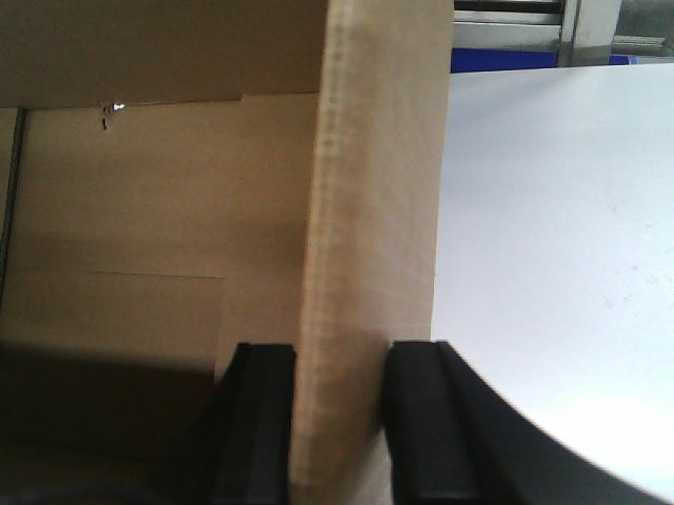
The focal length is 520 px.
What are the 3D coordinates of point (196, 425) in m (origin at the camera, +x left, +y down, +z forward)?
(0.022, 0.030, 0.084)

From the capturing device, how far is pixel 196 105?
0.393 meters

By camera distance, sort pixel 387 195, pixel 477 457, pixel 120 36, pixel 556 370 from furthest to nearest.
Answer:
1. pixel 556 370
2. pixel 120 36
3. pixel 387 195
4. pixel 477 457

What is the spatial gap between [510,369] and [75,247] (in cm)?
39.2

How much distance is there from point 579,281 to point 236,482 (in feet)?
1.642

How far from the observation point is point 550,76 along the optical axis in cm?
57.8

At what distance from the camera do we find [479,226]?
0.540 meters

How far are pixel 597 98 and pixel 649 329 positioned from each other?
247 mm

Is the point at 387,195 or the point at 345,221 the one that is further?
the point at 387,195

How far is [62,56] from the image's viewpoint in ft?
1.067

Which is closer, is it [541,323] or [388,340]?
[388,340]

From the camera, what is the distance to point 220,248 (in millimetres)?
363

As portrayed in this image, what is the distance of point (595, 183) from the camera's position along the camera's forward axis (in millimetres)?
533

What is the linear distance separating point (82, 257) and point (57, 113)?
0.122 m

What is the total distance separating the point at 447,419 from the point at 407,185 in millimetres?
58

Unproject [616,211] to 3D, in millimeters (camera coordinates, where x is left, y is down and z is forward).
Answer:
(-276, -23, 521)

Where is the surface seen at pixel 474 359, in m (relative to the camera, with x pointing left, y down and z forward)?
(-0.130, 0.118, 0.498)

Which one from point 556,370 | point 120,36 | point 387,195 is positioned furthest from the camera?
point 556,370

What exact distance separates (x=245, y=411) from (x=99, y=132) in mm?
390

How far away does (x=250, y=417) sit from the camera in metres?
0.085

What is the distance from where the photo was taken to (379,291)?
4.01 inches

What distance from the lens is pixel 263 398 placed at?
3.52 inches
